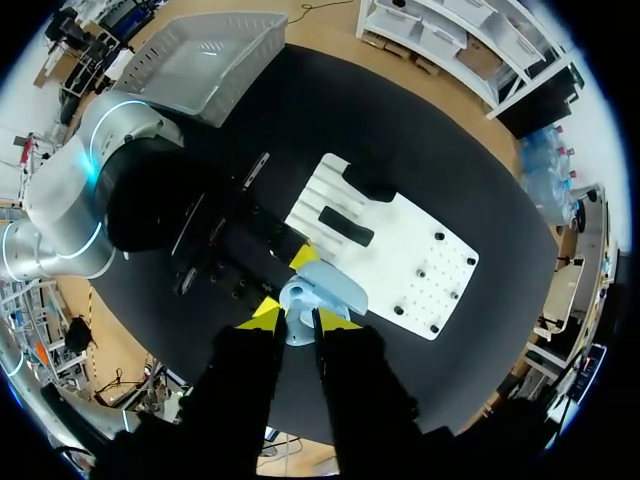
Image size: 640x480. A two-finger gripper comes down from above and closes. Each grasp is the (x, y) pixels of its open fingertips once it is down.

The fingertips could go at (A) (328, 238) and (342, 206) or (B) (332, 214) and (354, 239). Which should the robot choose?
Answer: A

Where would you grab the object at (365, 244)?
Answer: [[335, 241], [351, 212]]

